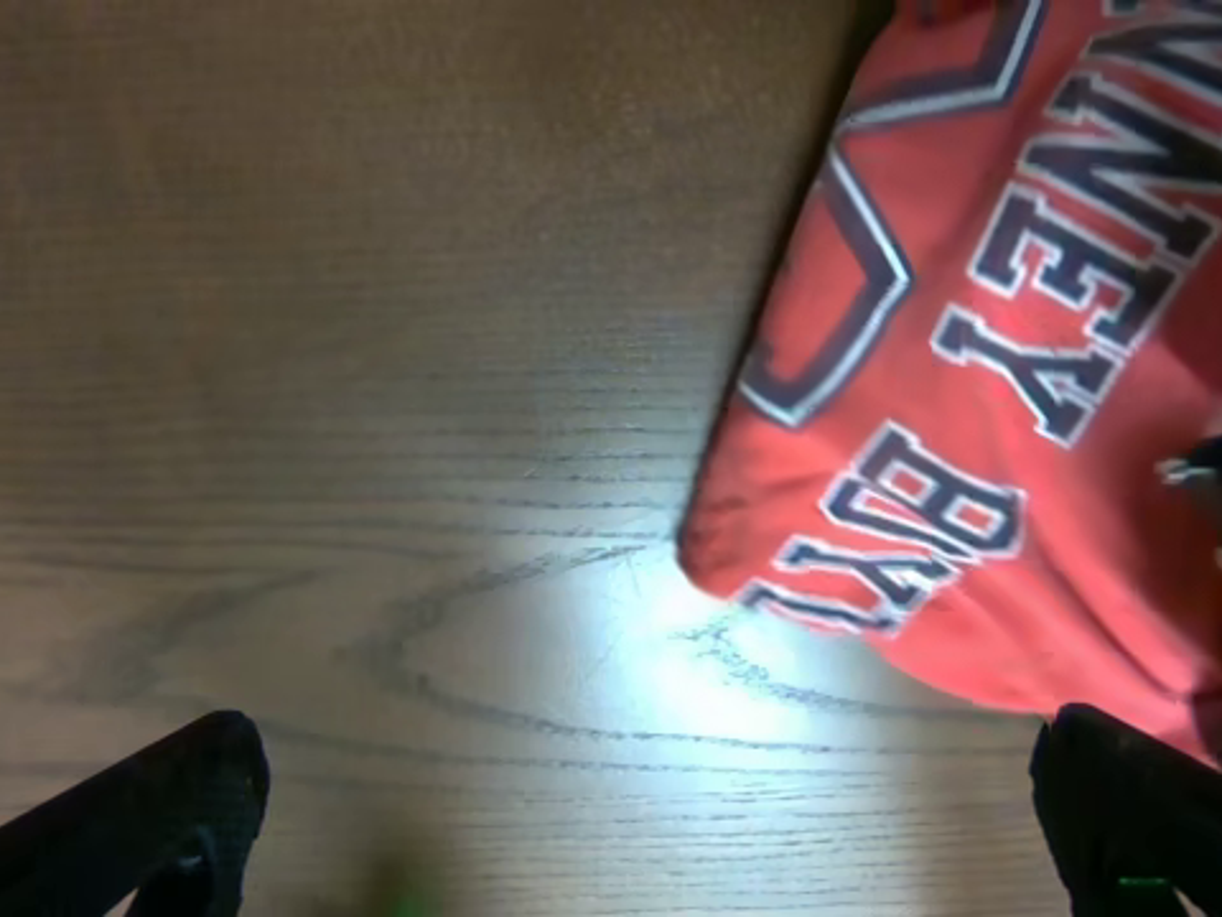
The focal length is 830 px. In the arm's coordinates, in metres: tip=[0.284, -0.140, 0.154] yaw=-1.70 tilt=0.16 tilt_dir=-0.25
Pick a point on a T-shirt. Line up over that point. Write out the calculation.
T-shirt: pixel (1136, 189)
Where the gripper would land: (638, 413)
Offset right in the image ≈ 0.117 m
Offset up in the image ≈ 0.067 m
Image right, in the arm's axes = (cos(yaw), sin(yaw)) = (cos(-1.70), sin(-1.70)) = (-0.129, -0.992)
Image up, in the arm's axes = (-sin(yaw), cos(yaw)) = (0.992, -0.129)
Move = offset right × image right + offset up × image up = 0.117 × (-0.129, -0.992) + 0.067 × (0.992, -0.129) = (0.051, -0.125) m
New position = tip + move = (0.284, -0.140) + (0.051, -0.125) = (0.335, -0.265) m
Distance to move = √(0.051² + (-0.125)²) = 0.135 m
Lined up before the move (within 0.02 m)? 0.135 ≥ 0.02, so no
